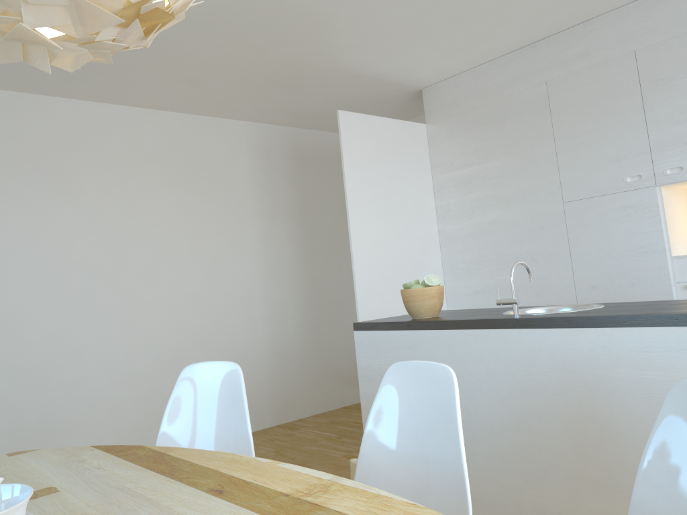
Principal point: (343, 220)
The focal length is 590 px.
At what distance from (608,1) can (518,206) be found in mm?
1444

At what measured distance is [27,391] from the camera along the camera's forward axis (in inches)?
155

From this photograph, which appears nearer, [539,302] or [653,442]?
[653,442]

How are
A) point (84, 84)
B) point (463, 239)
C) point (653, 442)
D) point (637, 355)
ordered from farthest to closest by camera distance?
point (463, 239), point (84, 84), point (637, 355), point (653, 442)

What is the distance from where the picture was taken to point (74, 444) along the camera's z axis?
407 centimetres

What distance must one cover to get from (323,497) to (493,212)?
11.6 feet

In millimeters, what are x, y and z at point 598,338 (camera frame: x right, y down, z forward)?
(861, 401, 2003)

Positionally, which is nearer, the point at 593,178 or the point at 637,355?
the point at 637,355

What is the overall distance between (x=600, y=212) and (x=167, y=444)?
296 centimetres

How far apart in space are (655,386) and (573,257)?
2.19 metres

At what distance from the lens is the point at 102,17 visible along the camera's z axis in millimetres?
1009

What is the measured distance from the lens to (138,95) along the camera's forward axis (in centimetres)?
446

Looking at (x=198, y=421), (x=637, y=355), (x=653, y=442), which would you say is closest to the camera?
(x=653, y=442)

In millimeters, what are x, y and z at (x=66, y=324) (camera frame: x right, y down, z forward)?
(-1933, 732, 4146)

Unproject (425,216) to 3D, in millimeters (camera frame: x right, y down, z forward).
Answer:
(658, -30, 4752)

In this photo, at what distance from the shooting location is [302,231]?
563 centimetres

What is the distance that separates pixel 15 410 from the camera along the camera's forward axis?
3.87 meters

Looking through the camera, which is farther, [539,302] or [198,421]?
[539,302]

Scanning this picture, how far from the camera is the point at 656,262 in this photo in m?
3.57

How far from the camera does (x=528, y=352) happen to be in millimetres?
2201

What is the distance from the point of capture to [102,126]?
4520 mm

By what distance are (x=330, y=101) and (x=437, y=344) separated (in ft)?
9.86

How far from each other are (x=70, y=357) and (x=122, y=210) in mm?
1123
